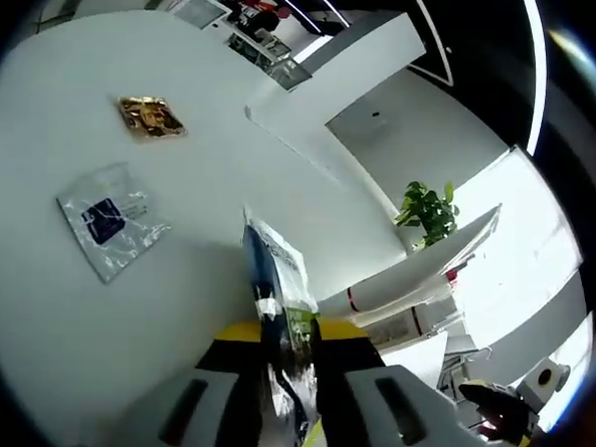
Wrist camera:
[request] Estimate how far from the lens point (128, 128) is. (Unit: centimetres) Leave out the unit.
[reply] 12.0
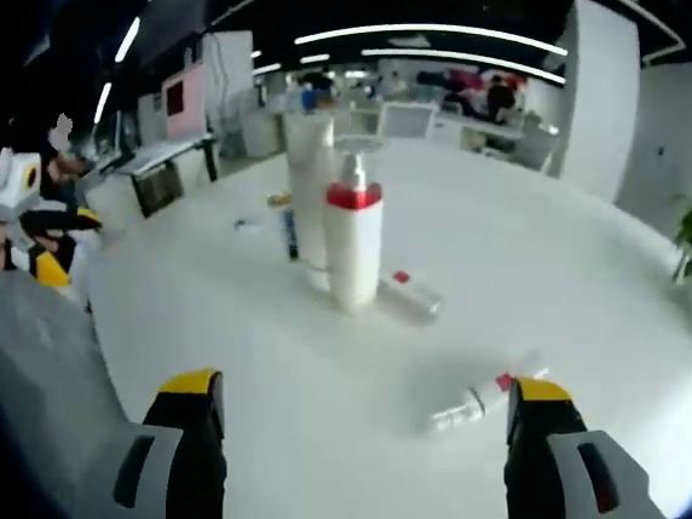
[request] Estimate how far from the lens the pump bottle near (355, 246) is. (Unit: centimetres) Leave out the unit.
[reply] 21.1
